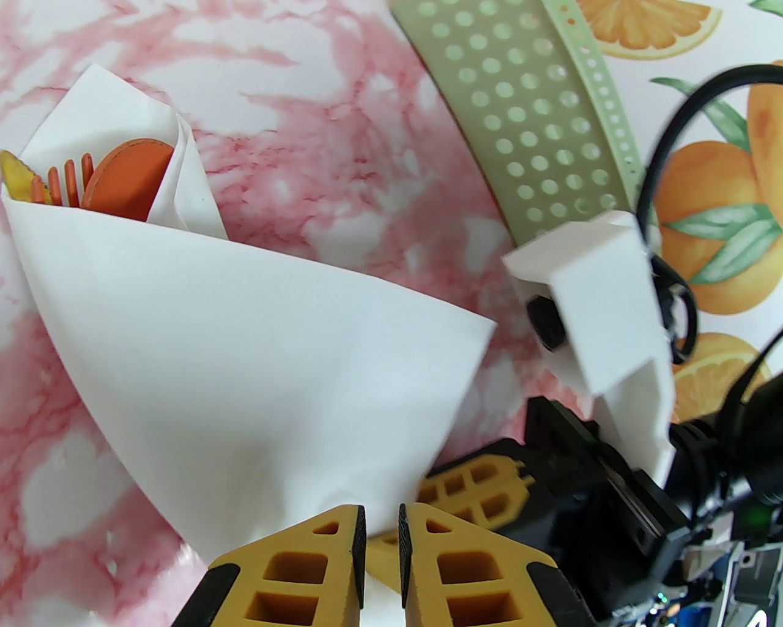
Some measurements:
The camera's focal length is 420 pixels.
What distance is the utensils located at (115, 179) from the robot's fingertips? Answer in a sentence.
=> The gap from the gripper tips to the utensils located at (115, 179) is around 99 mm.
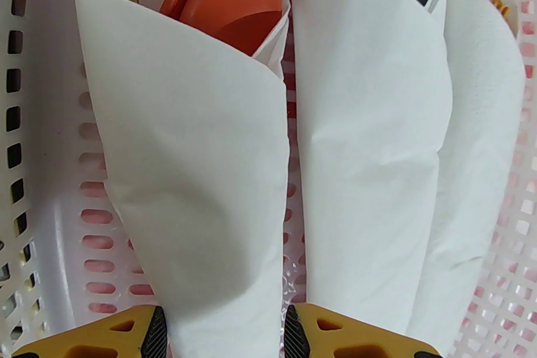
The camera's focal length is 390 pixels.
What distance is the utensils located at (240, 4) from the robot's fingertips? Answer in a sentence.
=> The gap from the gripper tips to the utensils located at (240, 4) is around 74 mm.
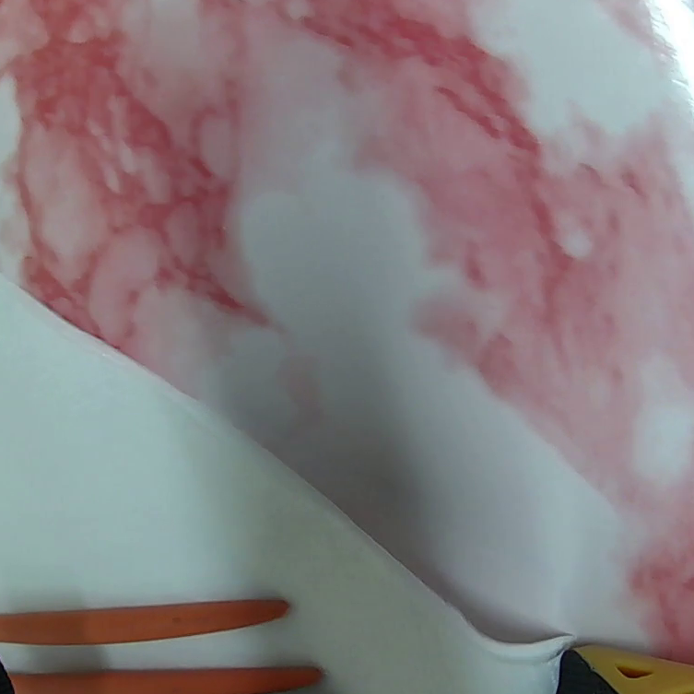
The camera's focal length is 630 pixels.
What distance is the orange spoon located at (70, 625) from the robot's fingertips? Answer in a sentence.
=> The gap from the gripper tips to the orange spoon located at (70, 625) is around 66 mm.
